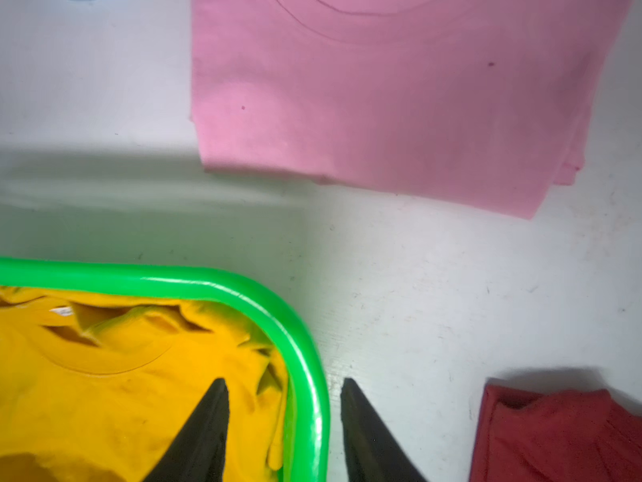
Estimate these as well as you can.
to point at the pink t-shirt at [432, 97] how must the gripper move in left right and up down
A. 10.2 centimetres left, then 8.6 centimetres up
B. 10.2 centimetres right, then 8.6 centimetres up
C. 10.2 centimetres right, then 8.6 centimetres down
D. 10.2 centimetres left, then 8.6 centimetres down
Answer: B.
From the fingertips, how far forward (along the gripper axis) is the pink t-shirt at [432, 97]?
A. 14.3 centimetres
B. 30.5 centimetres
Answer: A.
Looking down the gripper's axis, how far ahead of the tips is the mustard yellow t-shirt at [92, 372]?
A. 5.4 centimetres
B. 9.3 centimetres
Answer: B.
Could you tell me how far to the left or right the mustard yellow t-shirt at [92, 372] is from the fingers?
A. 16.0 centimetres left
B. 16.0 centimetres right
Answer: A.
